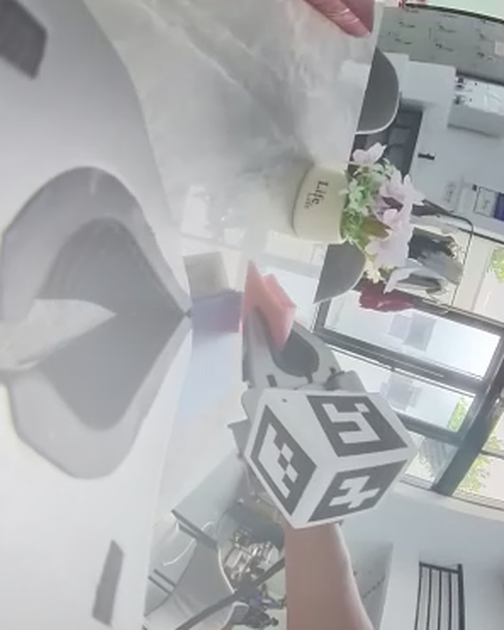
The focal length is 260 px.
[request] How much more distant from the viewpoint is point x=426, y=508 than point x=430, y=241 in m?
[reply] 0.51
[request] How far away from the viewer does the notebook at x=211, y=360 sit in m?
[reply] 0.32
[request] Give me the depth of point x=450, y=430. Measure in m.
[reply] 2.62
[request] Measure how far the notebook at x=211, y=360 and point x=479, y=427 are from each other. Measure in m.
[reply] 3.87
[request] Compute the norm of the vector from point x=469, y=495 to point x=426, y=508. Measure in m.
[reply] 0.77
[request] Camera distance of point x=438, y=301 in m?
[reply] 2.43
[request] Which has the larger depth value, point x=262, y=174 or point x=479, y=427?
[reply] point x=479, y=427
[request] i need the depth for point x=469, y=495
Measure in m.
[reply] 2.49
